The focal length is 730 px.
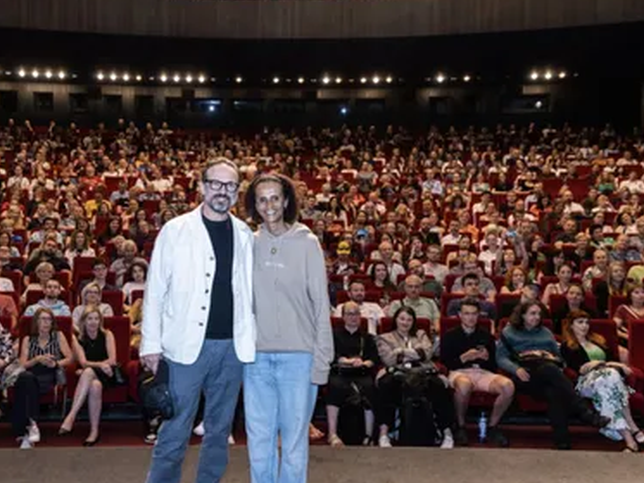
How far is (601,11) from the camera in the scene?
14631mm

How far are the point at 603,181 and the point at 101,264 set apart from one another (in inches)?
330

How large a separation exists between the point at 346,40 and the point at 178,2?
12.2ft

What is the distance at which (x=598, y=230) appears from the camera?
8.94m

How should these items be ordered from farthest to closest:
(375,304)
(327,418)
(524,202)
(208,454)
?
(524,202) > (375,304) > (327,418) > (208,454)

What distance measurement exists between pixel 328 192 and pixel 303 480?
8343mm

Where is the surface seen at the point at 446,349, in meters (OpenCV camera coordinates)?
(0.88, 0.77, 5.30)

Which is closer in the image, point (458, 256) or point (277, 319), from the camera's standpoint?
point (277, 319)

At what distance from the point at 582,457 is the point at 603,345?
1834mm

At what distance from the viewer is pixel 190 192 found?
458 inches

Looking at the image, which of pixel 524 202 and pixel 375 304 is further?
pixel 524 202

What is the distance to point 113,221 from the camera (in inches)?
342

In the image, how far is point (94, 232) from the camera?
882 cm

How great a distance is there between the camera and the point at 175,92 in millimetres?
20354

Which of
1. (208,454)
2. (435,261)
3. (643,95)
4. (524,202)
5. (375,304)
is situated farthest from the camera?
(643,95)

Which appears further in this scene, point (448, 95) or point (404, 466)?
point (448, 95)

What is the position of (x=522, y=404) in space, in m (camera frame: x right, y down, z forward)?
(1.38, 1.14, 5.21)

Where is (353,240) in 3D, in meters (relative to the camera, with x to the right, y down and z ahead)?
(0.36, -0.01, 8.64)

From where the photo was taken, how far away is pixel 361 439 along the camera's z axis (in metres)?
4.81

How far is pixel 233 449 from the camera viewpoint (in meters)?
3.91

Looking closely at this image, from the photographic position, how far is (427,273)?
7.48 metres

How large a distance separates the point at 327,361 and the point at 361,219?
21.6 feet

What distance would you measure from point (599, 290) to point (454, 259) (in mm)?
1435
